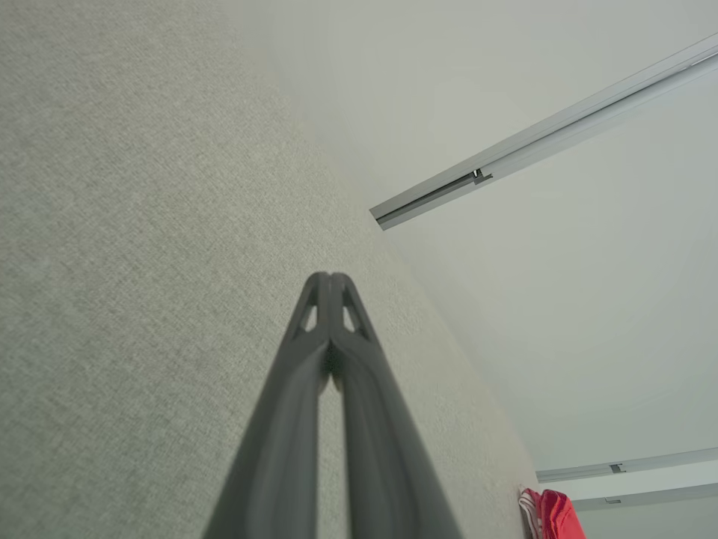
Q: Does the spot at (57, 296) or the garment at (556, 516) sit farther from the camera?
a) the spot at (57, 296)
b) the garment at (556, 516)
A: b
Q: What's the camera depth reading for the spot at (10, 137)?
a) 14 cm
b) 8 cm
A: a
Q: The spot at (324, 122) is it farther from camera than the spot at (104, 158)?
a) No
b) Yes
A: b
